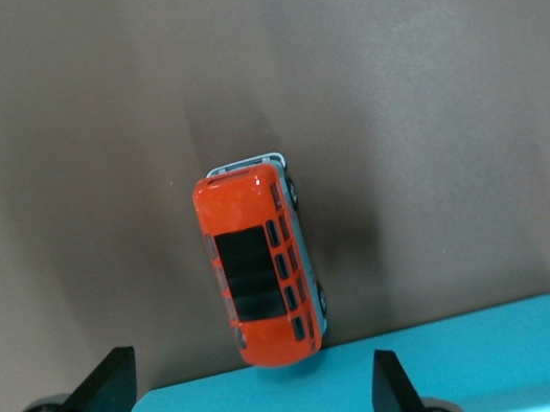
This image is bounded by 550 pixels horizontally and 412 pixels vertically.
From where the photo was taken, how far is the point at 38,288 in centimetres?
30.6

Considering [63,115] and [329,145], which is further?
[63,115]

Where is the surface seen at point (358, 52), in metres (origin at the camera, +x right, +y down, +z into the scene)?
(0.048, -0.088, 0.231)

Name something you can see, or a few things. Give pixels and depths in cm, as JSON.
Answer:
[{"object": "bus", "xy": [259, 267], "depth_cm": 20.8}]

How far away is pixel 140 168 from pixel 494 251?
0.229 meters

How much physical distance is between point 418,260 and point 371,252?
2.9 centimetres

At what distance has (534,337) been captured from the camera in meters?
0.198

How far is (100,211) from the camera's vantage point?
0.283 meters

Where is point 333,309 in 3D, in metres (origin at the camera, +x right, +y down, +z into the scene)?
(0.039, 0.068, 0.266)

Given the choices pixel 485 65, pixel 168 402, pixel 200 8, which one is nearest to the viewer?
pixel 485 65

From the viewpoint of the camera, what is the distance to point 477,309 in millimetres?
249

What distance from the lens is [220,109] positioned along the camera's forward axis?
0.253 metres

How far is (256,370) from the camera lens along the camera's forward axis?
0.268 metres

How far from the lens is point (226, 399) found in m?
0.243

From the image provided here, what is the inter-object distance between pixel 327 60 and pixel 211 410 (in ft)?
0.710

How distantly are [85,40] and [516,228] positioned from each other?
0.290 metres

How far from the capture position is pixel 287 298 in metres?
0.210

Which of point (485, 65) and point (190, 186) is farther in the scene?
point (190, 186)
